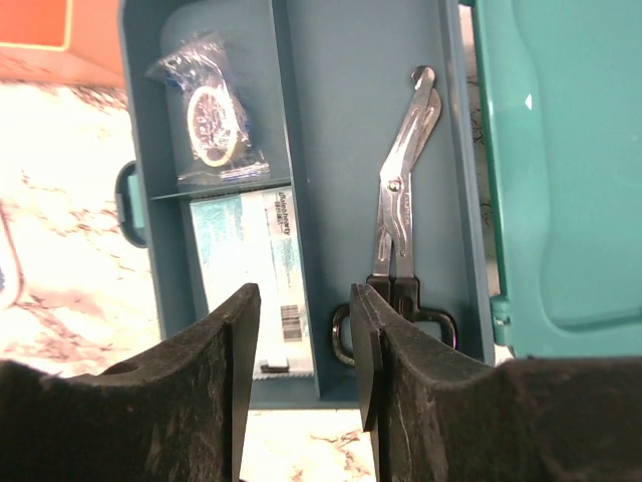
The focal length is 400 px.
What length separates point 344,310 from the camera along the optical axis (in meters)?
0.197

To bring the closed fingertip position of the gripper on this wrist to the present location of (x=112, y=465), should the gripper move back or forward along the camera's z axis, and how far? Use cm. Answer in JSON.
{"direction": "back", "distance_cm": 10.1}

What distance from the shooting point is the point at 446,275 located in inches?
7.31

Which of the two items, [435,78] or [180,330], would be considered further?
[180,330]

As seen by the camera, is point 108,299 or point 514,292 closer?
point 514,292

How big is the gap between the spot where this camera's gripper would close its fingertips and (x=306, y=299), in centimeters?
3.7

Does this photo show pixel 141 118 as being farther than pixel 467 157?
Yes

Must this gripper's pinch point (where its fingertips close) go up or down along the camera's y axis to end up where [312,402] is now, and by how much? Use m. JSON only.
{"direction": "down", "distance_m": 0.056}

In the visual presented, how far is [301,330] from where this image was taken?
20.2 centimetres

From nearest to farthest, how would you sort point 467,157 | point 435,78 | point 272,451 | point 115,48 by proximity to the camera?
point 467,157, point 435,78, point 115,48, point 272,451

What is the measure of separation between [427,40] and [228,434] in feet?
0.586

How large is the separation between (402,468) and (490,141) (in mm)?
135

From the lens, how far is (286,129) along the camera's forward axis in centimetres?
17.8

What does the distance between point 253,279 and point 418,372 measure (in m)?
0.146

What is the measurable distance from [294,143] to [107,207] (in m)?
0.244

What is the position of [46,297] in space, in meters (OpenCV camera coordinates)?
(-0.265, 0.053, 0.374)

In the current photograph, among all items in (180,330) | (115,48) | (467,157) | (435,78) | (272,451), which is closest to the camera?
(467,157)

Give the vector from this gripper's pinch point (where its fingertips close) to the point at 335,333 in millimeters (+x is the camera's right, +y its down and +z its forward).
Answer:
(13, 27, 49)

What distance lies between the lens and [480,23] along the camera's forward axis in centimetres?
16.4

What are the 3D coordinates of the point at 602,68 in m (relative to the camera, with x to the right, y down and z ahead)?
(0.132, -0.082, 0.185)

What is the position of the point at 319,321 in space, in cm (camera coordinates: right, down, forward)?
(-0.2, 3.8, 19.3)

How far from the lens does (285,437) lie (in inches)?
12.88

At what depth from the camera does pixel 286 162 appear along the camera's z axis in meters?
0.193

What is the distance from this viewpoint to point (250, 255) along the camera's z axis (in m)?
0.204

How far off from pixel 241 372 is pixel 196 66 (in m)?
0.144

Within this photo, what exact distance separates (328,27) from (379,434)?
0.178 meters

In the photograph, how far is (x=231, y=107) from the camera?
0.607ft
